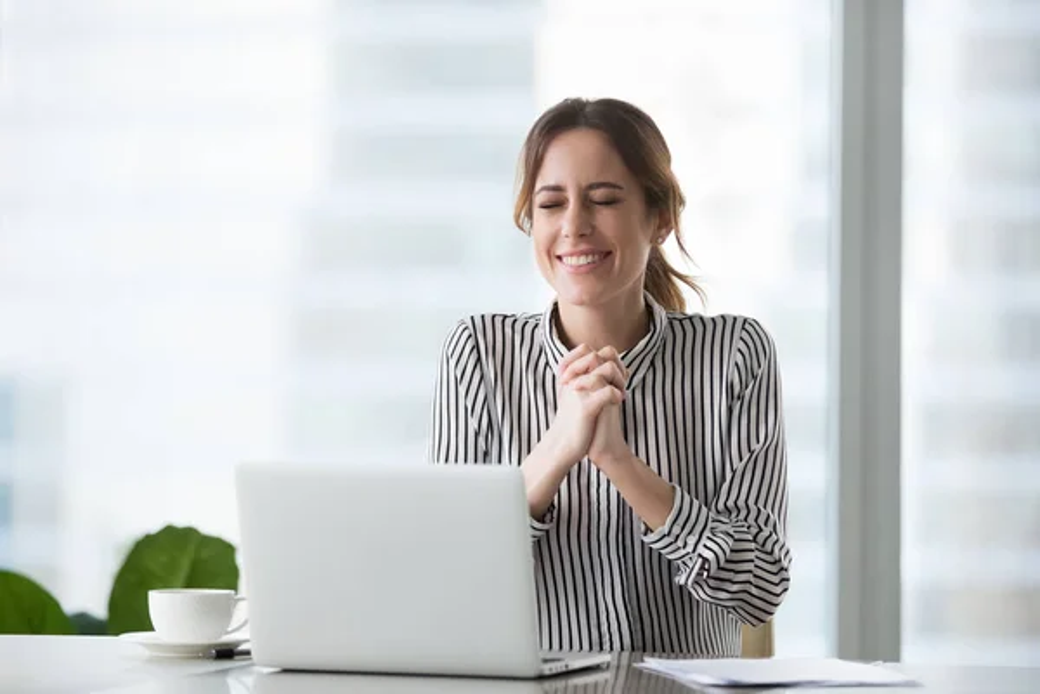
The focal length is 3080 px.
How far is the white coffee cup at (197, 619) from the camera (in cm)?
348.1
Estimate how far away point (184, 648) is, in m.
3.48
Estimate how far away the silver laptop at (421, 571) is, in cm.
322.9
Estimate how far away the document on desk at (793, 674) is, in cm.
327.4
